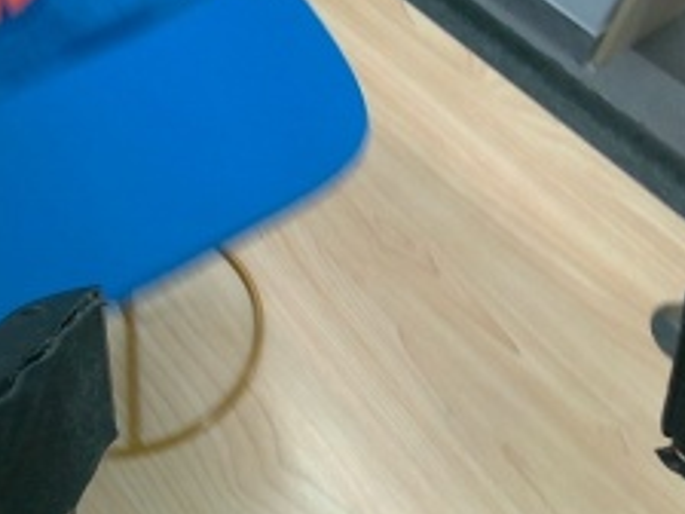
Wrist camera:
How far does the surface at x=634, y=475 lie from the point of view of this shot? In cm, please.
38.0 centimetres.
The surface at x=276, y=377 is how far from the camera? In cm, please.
38.4 centimetres.
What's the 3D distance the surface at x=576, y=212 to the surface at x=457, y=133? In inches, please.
4.3 inches.
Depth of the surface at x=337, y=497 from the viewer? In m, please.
0.350 metres.
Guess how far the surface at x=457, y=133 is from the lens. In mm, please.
522 millimetres.
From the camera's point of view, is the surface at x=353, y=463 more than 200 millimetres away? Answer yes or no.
Yes.
